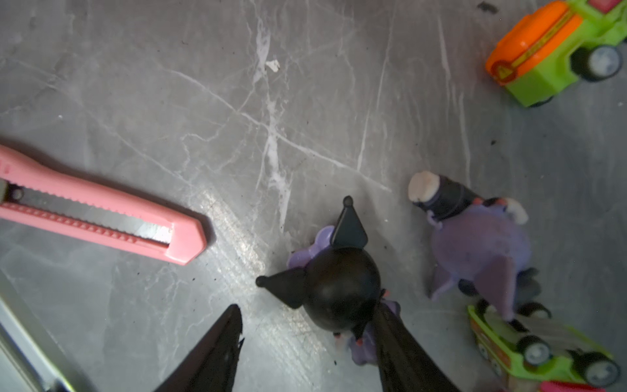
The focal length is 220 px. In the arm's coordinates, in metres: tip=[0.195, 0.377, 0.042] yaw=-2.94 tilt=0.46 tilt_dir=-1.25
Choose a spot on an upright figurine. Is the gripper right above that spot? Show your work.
Upright figurine: pixel (342, 291)
Spot straight below the gripper: (304, 308)
Gap right in the picture ≈ 0.016 m
Gap up in the picture ≈ 0.010 m
Picture right, in the arm's axes = (cos(yaw), sin(yaw)) = (cos(-2.94), sin(-2.94)) = (-0.980, -0.200)
Picture up, in the arm's axes = (-sin(yaw), cos(yaw)) = (0.200, -0.980)
Move = gap right × picture right + gap up × picture up = 0.016 × (-0.980, -0.200) + 0.010 × (0.200, -0.980) = (-0.014, -0.013) m
New position = tip + move = (0.195, 0.377) + (-0.014, -0.013) = (0.181, 0.364) m
Distance to move = √((-0.014)² + (-0.013)²) = 0.019 m
Lined up (within 0.02 m)? 0.019 < 0.02, so yes
